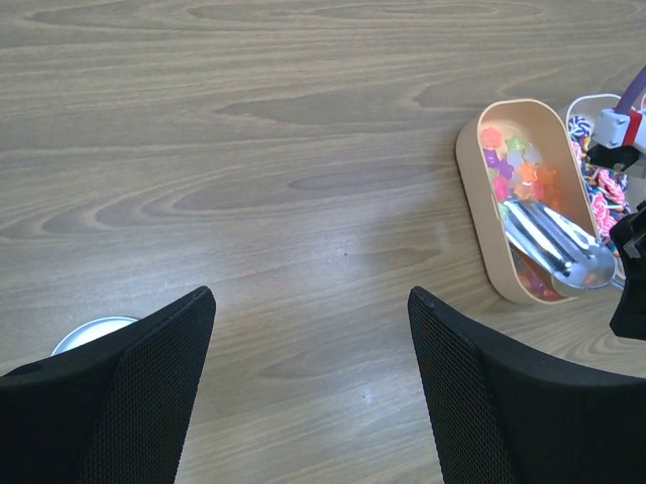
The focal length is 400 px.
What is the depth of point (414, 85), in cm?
38.9
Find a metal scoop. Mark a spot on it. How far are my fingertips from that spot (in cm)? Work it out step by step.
Where the fingertips would meet: pixel (308, 296), depth ~ 14.9 cm
Metal scoop: pixel (579, 264), depth ~ 31.0 cm
Forward = object depth - fingertip depth = 31.0 - 14.9 = 16.1 cm
Right of the fingertips ~ 20.8 cm
Down from the fingertips ~ -0.5 cm
Distance = sqrt(forward**2 + right**2 + down**2) = sqrt(16.1**2 + 20.8**2 + (-0.5)**2) = 26.3 cm
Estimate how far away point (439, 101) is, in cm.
39.4
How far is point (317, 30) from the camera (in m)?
0.371
